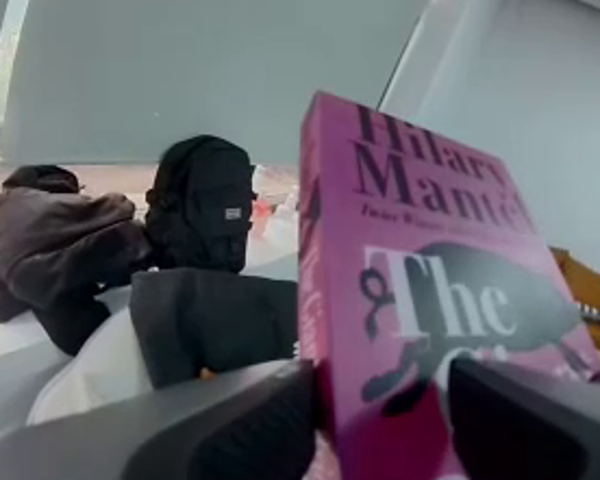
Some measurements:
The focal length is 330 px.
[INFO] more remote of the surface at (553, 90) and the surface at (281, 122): the surface at (553, 90)
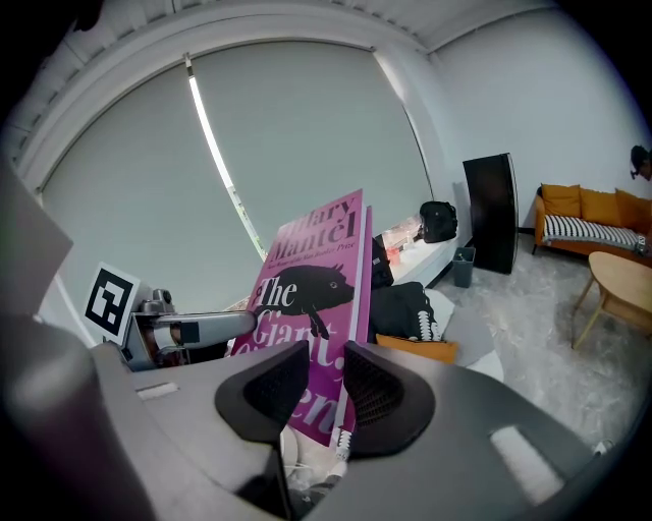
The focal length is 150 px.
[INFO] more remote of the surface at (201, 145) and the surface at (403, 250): the surface at (403, 250)
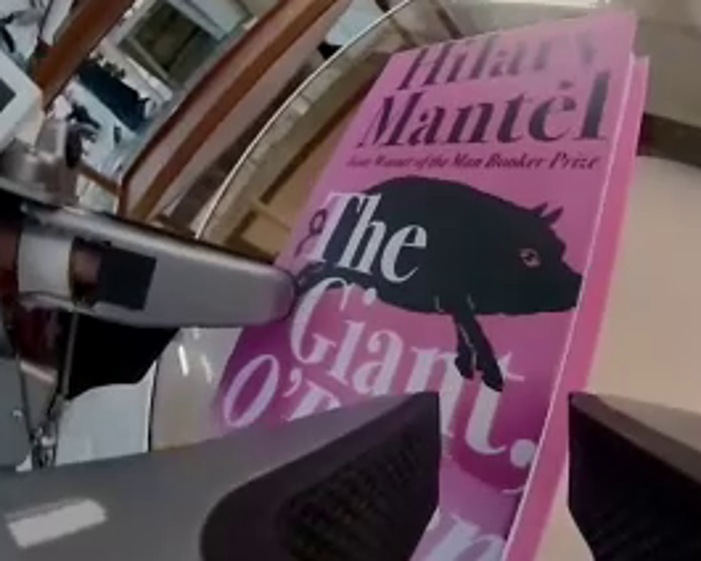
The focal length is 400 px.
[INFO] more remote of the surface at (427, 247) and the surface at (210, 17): the surface at (210, 17)
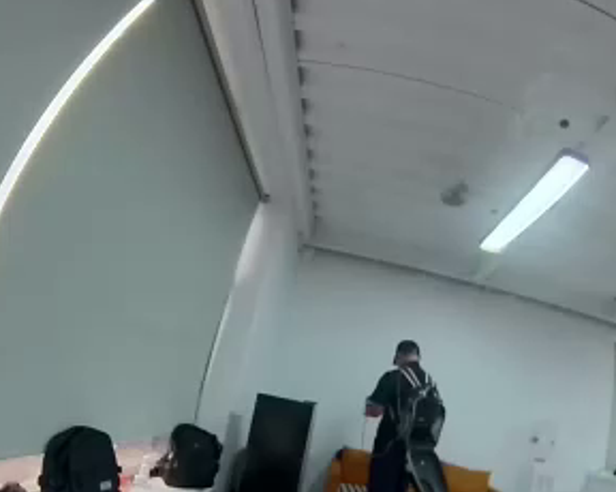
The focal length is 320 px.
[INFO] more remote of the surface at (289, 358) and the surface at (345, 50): the surface at (289, 358)
